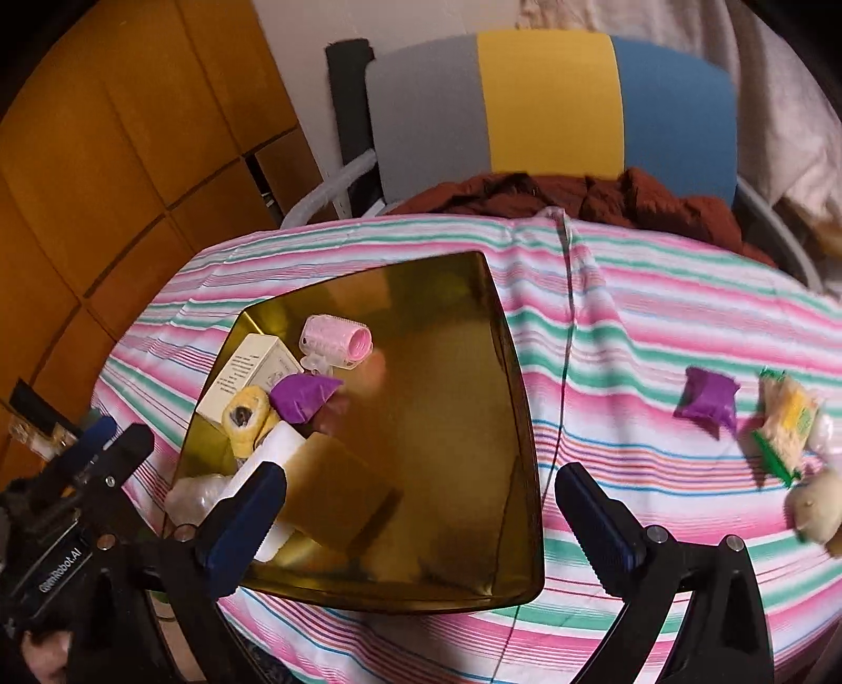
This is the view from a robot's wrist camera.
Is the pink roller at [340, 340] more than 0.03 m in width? Yes
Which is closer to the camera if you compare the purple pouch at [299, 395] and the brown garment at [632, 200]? The purple pouch
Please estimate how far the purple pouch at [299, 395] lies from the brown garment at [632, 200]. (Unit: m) 0.688 m
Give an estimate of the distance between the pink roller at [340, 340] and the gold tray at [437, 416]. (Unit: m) 0.108 m
